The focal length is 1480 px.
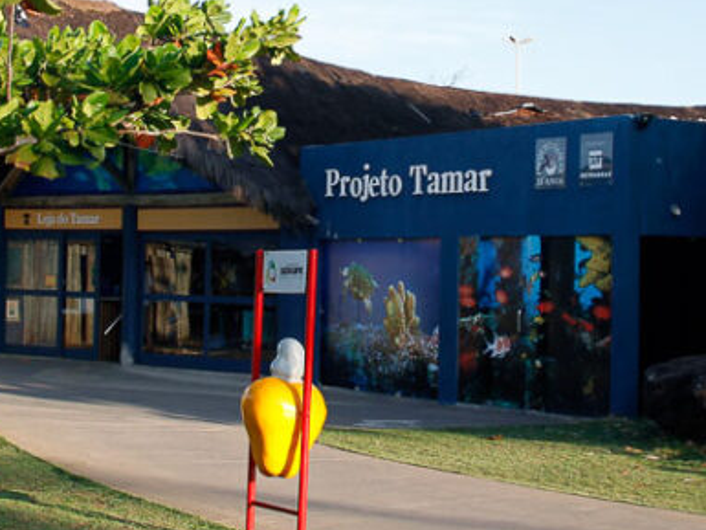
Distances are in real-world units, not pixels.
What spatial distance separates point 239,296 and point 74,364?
11.9 feet

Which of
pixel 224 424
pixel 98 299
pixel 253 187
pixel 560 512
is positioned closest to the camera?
pixel 560 512

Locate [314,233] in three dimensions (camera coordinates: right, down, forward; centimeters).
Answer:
(-54, -44, 2068)

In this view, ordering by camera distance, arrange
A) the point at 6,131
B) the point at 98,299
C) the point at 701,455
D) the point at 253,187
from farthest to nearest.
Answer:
the point at 98,299 → the point at 253,187 → the point at 701,455 → the point at 6,131

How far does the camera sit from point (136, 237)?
2421cm

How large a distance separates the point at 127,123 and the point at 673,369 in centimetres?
653

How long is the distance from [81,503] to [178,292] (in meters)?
13.4

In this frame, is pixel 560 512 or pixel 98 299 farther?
pixel 98 299

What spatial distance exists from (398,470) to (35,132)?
502 centimetres

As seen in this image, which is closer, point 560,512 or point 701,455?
point 560,512

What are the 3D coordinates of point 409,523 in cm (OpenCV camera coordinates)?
(37, 169, 991)

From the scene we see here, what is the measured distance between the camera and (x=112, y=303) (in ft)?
82.2

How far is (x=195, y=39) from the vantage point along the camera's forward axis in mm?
9146

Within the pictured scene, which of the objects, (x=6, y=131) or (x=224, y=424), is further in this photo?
(x=224, y=424)

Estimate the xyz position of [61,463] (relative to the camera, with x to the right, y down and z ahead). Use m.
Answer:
(-2.43, 1.64, 12.49)

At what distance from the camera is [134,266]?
24.2 meters

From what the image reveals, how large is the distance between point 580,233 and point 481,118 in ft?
33.6

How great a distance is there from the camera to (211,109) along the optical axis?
9596mm

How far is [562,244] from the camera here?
17.3m

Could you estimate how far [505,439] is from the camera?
1459 cm

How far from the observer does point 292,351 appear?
28.6 ft

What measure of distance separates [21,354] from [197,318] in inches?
183

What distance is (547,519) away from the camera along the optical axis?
1014cm
